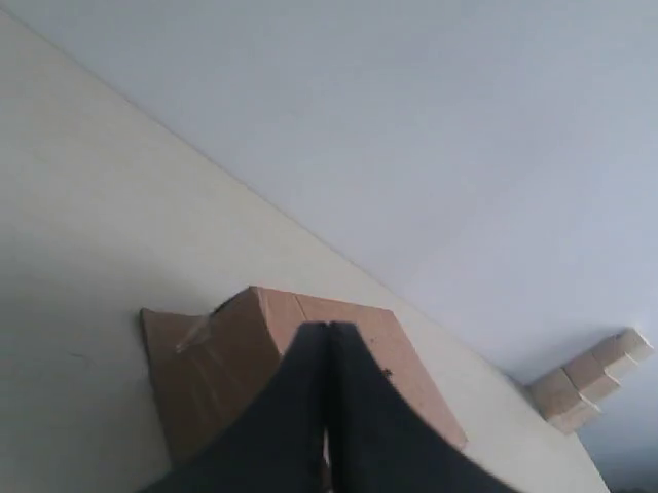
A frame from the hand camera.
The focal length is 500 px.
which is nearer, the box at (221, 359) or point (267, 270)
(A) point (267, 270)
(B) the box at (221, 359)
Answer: B
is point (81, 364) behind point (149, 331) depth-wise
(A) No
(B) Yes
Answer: A
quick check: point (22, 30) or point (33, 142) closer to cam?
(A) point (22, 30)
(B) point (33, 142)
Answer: B
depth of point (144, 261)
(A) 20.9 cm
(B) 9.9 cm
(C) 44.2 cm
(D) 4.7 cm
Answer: C
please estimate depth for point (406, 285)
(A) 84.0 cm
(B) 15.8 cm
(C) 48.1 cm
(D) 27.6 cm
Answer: A
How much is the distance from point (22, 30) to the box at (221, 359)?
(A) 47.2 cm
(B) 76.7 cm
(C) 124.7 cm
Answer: A
